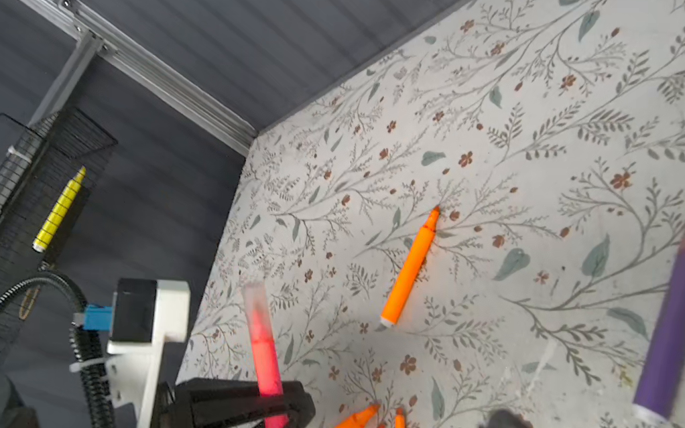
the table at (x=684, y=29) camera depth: 39cm.
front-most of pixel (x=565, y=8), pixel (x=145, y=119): Pixel (x=565, y=8).
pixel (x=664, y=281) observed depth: 33cm.
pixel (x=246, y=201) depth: 83cm.
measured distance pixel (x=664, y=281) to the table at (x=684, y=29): 19cm.
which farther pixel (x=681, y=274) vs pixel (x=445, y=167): Pixel (x=445, y=167).
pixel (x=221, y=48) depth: 79cm.
